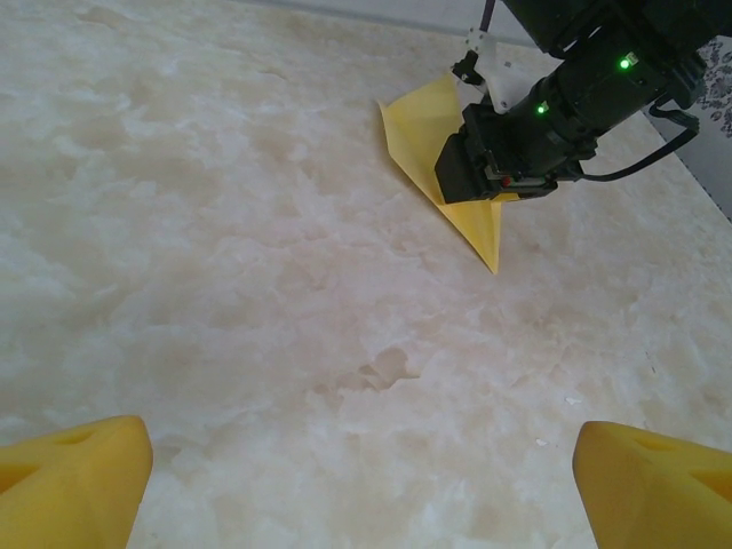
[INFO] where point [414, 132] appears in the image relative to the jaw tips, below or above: above
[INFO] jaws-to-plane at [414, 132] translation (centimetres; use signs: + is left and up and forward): (-5, +1, +39)
